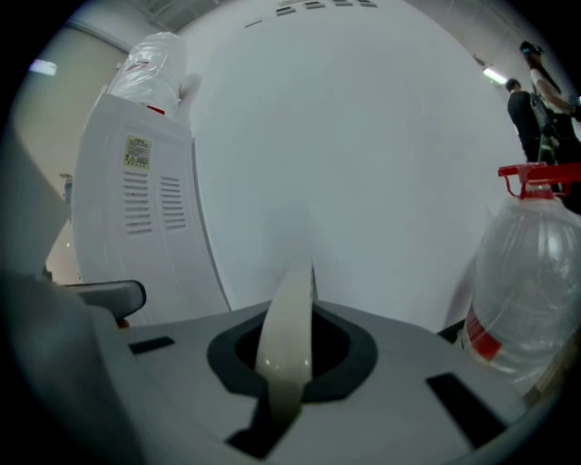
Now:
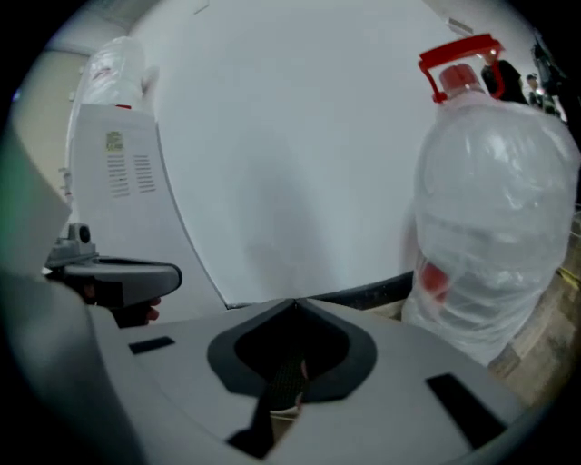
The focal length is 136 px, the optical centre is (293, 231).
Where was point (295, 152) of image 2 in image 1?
[378, 214]
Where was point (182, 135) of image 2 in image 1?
[228, 162]
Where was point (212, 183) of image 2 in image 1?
[267, 233]
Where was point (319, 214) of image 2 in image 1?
[390, 283]
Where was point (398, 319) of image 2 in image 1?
hidden
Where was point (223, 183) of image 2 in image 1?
[283, 236]
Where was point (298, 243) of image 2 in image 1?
[361, 310]
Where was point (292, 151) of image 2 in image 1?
[375, 213]
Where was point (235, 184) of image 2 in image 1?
[299, 240]
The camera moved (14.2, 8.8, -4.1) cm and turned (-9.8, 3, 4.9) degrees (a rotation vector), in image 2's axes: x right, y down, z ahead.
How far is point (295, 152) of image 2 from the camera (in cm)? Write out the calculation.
In image 1: (378, 214)
Lens distortion: too large to triangulate
Estimated depth ≈ 27.8 cm
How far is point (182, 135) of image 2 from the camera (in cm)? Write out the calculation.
In image 1: (228, 162)
Lens distortion: too large to triangulate
Estimated depth ≈ 29.2 cm
